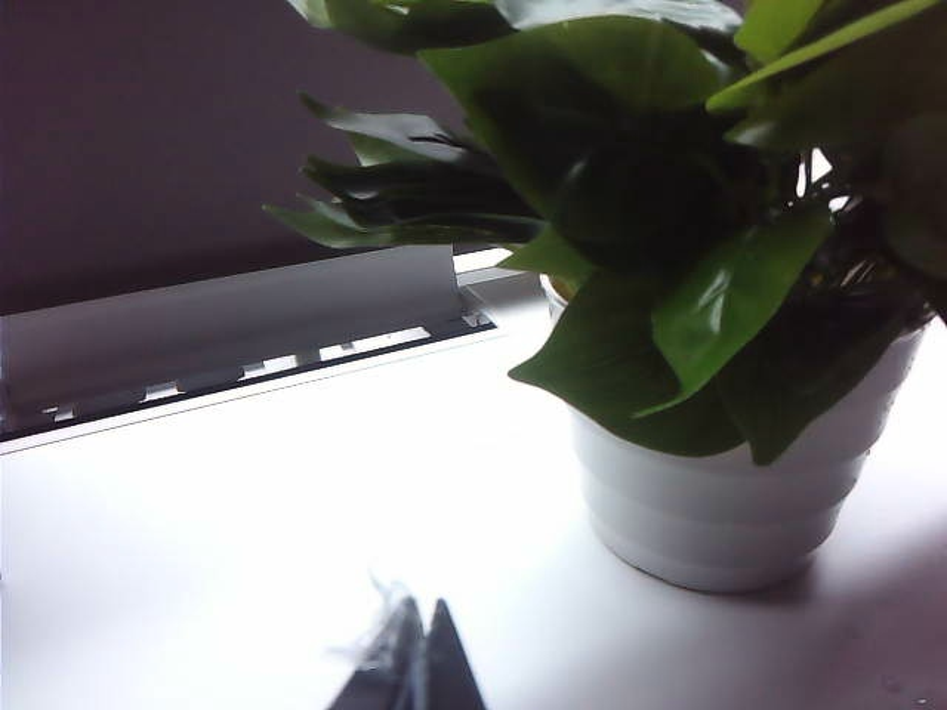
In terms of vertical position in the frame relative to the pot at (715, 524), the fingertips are further down.
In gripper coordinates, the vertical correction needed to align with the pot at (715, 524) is 12 cm down.
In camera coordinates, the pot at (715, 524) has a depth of 28 cm.
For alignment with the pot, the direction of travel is right.
